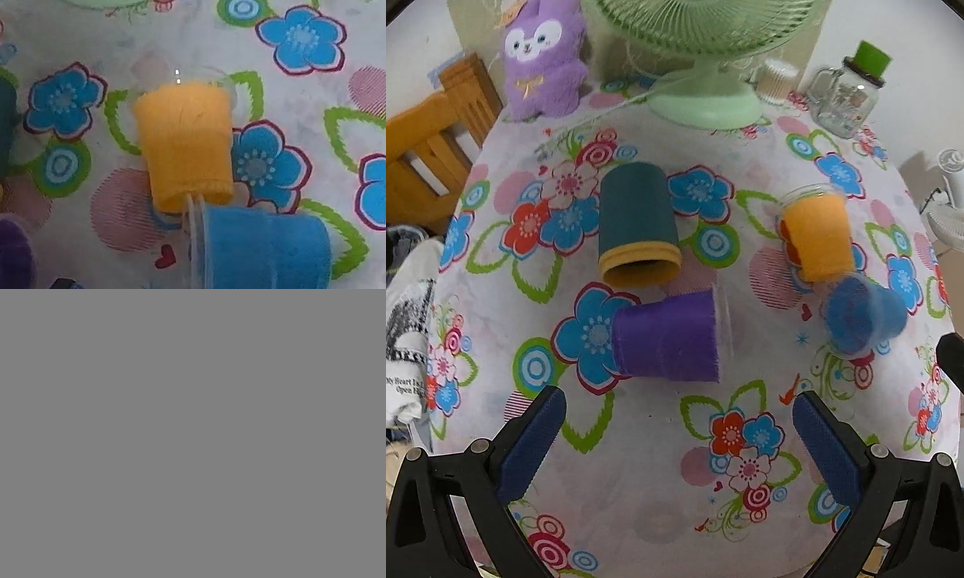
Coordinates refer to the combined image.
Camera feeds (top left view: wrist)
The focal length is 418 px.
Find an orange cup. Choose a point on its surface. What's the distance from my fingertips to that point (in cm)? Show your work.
Where the fingertips would meet: at (242, 285), depth ≈ 12.9 cm
Orange cup: at (186, 145), depth ≈ 25.5 cm
Ahead = object depth - fingertip depth = 25.5 - 12.9 = 12.6 cm
Right of the fingertips ≈ -3.4 cm
Down from the fingertips ≈ -5.2 cm
Distance = sqrt(ahead^2 + right^2 + down^2) = sqrt(12.6^2 + (-3.4)^2 + (-5.2)^2) = 14.0 cm
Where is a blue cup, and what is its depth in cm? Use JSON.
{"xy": [260, 260], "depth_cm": 21.6}
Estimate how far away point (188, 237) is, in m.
0.283
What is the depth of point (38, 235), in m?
0.280
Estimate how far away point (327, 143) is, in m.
0.320
